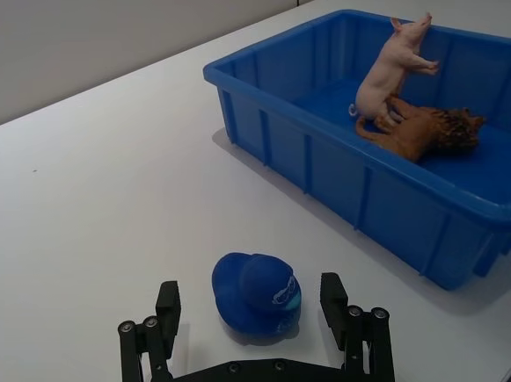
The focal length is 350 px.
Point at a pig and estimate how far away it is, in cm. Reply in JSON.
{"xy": [398, 59], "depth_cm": 28.2}
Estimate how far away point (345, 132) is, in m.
0.20
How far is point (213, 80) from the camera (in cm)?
27.7
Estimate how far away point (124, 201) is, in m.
0.29
